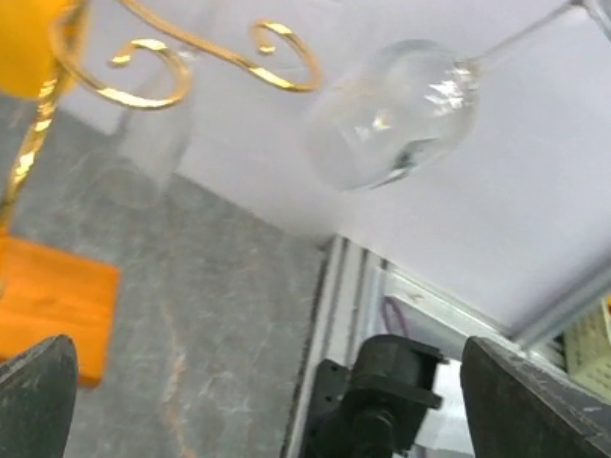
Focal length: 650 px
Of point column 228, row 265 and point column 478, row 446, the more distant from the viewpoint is point column 228, row 265.
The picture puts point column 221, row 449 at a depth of 55.2 cm.
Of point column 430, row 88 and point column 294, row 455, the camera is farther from point column 294, row 455.
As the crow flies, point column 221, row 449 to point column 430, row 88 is 37.0 cm.
